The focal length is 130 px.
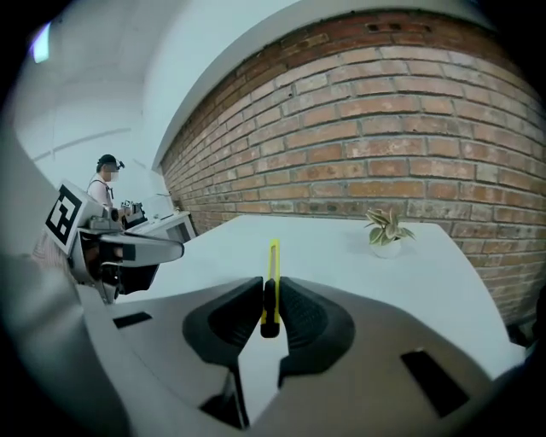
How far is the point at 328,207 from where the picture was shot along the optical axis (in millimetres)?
410

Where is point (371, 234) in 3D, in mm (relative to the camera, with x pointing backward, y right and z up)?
(-191, 167, -31)

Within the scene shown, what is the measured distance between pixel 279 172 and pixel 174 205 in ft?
5.404

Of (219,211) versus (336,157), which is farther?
(219,211)

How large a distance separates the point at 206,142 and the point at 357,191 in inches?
31.60

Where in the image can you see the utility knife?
(271, 274)

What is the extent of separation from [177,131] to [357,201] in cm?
121.8

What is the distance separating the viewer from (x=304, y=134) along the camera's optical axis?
36.4cm

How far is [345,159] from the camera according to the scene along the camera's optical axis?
12.95 inches

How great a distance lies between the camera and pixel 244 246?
1.148 ft

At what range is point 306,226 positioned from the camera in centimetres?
39.7

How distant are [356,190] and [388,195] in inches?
3.80

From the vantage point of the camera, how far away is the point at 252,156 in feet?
1.668

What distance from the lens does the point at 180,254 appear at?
14.8 cm

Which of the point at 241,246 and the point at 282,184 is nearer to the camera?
the point at 241,246

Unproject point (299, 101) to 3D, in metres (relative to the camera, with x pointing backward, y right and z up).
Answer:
(-0.327, 0.080, 0.369)

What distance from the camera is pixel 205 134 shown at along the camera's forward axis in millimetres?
628

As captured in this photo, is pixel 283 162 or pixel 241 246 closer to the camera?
pixel 241 246
